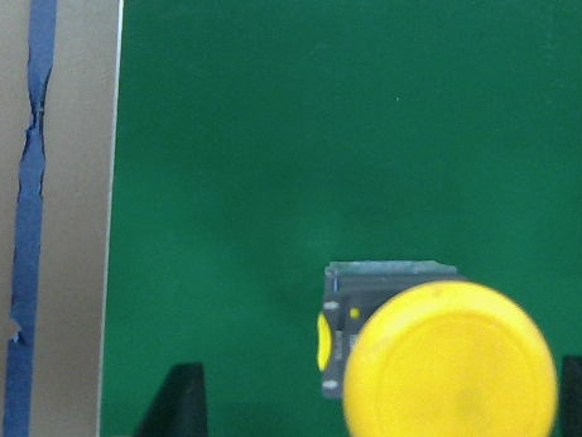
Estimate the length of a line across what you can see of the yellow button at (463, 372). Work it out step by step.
Physical span: about 4.2 cm
Edge pixels: (346, 372), (554, 372)
Apparent span = 554 - 346 = 208 px
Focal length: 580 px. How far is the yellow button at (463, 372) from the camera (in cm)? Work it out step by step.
Depth = focal length * physical span / apparent span = 580 * 4.2 / 208 = 11.7 cm
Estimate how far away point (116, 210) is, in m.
0.17
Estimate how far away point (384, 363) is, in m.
0.11
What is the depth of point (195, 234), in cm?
16.8
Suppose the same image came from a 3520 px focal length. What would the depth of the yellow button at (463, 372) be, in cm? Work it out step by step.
Depth = focal length * physical span / apparent span = 3520 * 4.2 / 208 = 71.1 cm
